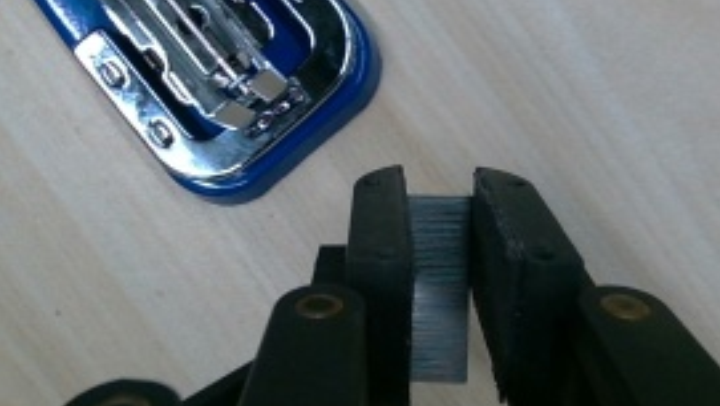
If you measured from the camera, how much farther would point (86, 184) be than point (245, 402)? Tell me briefly. -> Just about 9.2 cm.
Give me the depth of point (476, 134). Tell me briefly. -> About 13.9 cm from the camera.
Guess how far point (57, 46) is from the lens. Tell me briefly. -> It's 14.9 cm away.
What's the depth to point (623, 94)? Tell me briefly. -> 13.5 cm or so.
